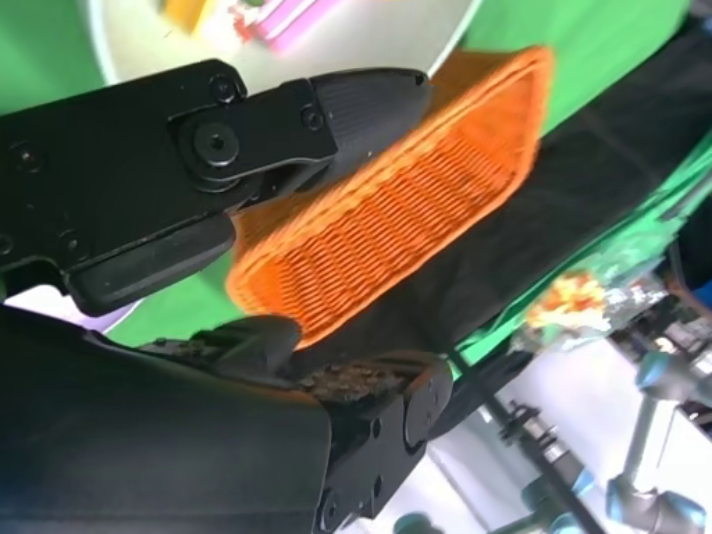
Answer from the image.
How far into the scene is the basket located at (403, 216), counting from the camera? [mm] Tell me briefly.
Around 520 millimeters.
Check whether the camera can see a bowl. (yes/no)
Yes
